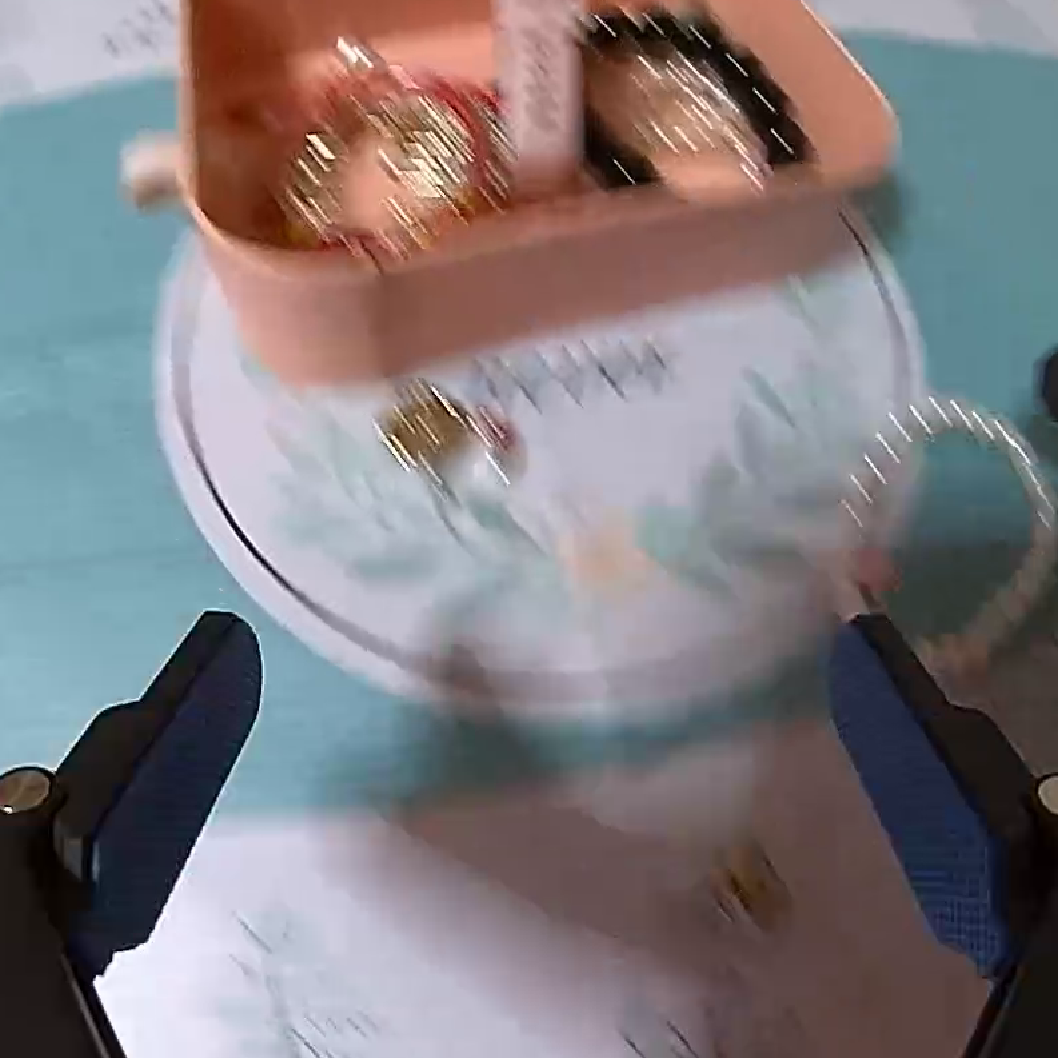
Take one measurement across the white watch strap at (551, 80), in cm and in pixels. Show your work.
Actual span ≈ 2.0 cm
Endpoints: (495, 80), (582, 80)
Apparent span = 582 - 495 = 87 px
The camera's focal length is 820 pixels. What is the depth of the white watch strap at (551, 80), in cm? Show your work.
Distance from the camera = focal length · actual span / apparent span = 820 · 2.0 / 87 = 18.9 cm
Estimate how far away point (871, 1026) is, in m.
0.131
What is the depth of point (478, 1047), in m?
0.128
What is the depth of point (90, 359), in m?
0.193
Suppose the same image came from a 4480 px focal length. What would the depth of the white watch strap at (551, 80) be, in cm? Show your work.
Distance from the camera = focal length · actual span / apparent span = 4480 · 2.0 / 87 = 103.0 cm
